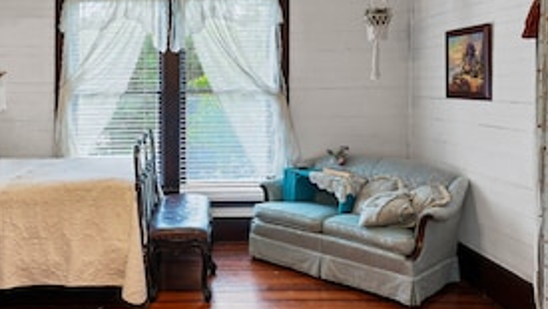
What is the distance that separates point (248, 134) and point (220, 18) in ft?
3.57

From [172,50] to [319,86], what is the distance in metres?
1.38

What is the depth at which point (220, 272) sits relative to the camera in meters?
4.49

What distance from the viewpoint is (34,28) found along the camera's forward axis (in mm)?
4971

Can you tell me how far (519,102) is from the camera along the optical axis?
12.8ft

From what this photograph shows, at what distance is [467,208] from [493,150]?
1.84ft

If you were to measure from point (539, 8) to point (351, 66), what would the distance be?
6.92 feet

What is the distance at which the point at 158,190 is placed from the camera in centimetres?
467

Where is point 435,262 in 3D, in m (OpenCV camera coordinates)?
(1.05, 0.72, 4.23)

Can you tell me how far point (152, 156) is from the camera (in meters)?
4.56

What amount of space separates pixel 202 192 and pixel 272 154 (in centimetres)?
73

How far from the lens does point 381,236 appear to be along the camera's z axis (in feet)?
13.4

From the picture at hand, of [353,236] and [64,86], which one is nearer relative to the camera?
[353,236]

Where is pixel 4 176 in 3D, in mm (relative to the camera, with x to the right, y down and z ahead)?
(-1818, 153, 3679)

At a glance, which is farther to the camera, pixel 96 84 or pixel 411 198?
pixel 96 84

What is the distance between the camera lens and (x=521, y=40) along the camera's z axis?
3.87m

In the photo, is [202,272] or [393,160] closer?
[202,272]

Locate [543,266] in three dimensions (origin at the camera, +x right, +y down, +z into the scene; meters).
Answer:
(1.47, 0.62, 3.62)

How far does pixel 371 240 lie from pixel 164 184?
6.80ft

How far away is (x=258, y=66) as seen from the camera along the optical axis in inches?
208

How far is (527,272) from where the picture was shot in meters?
3.88
